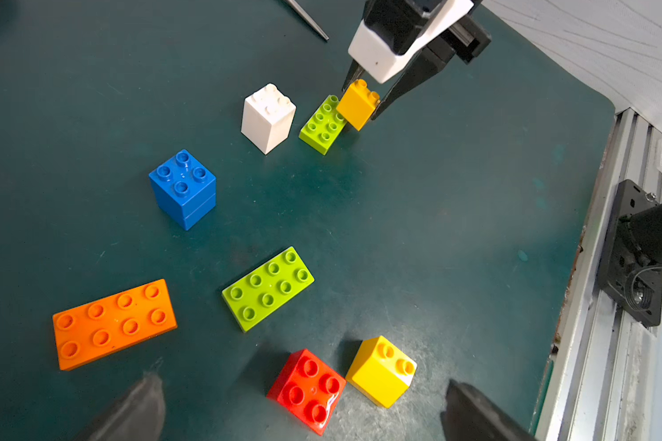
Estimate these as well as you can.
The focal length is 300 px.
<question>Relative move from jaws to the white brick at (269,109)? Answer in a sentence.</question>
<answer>Move 0.030 m left, 0.062 m up and 0.197 m forward.</answer>
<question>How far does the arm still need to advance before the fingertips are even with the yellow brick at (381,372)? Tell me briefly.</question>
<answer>Approx. 0.073 m.</answer>
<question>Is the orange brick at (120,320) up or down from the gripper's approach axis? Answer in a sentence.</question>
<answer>In the tool frame, the vertical direction toward the orange brick at (120,320) is down.</answer>
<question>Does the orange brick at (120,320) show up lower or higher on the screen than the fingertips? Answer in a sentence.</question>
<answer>The orange brick at (120,320) is higher in the picture.</answer>
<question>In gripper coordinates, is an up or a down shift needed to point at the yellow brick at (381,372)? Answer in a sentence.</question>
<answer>For pointing at the yellow brick at (381,372), the required vertical shift in the end effector's frame is down.</answer>
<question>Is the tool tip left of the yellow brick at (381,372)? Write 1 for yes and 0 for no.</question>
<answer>1</answer>
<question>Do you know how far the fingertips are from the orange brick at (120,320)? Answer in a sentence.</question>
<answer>The fingertips are 0.145 m from the orange brick at (120,320).</answer>
